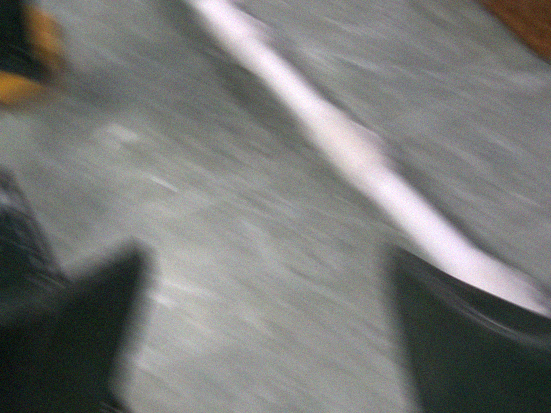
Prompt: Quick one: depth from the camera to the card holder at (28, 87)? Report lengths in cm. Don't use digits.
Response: forty-four centimetres

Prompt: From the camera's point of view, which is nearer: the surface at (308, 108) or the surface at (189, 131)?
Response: the surface at (308, 108)

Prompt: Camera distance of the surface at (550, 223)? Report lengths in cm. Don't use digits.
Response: thirty centimetres

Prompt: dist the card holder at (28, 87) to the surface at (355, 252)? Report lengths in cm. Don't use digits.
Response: thirty-nine centimetres

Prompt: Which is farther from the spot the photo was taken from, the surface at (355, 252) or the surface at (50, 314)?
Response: the surface at (355, 252)

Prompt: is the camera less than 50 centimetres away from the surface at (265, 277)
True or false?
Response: true

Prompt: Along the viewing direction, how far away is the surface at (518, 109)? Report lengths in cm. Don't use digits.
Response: thirty-three centimetres

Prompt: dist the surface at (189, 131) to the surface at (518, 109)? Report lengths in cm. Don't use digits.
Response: twenty-nine centimetres

